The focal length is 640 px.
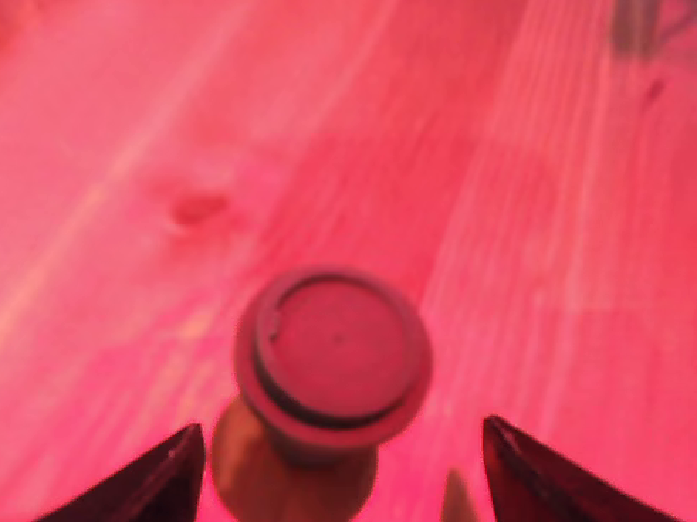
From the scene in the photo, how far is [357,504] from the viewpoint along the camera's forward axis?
0.136 m

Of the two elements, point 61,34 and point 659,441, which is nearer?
point 659,441

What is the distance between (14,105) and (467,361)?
142 mm

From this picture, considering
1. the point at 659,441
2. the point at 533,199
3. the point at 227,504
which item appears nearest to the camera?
the point at 227,504

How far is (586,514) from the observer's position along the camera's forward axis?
0.282 feet

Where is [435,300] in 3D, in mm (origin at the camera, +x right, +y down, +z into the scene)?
(23, 10, 169)

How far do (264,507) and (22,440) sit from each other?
0.173 ft

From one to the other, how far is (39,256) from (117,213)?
0.072 ft

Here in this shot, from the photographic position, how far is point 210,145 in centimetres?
18.4

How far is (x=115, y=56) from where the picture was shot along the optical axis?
197mm

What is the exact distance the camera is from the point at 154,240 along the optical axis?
0.163 metres

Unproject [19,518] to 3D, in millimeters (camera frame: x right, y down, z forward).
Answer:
(-65, 51, 121)

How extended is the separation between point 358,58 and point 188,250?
0.094 m

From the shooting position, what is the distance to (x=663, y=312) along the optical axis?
0.180 m

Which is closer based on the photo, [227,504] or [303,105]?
[227,504]

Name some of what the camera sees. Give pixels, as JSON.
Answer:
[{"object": "capsule", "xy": [331, 358]}]

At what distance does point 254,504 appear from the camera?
132mm

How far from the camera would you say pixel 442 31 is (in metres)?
0.231
